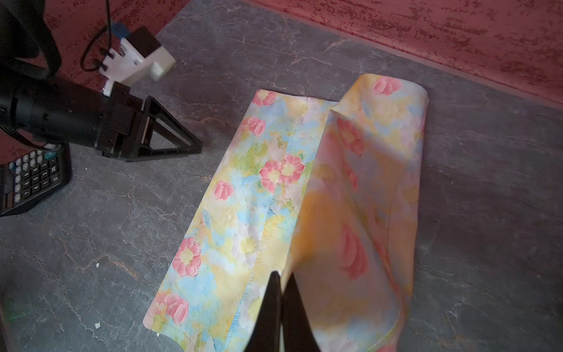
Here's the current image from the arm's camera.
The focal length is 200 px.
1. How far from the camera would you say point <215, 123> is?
Point <215, 123> sits about 36.6 cm away.
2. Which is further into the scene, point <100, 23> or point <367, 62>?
Point <100, 23>, by depth.
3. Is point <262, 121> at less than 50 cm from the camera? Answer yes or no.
Yes
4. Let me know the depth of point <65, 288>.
It's 31.4 cm away.
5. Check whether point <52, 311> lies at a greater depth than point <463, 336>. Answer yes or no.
Yes
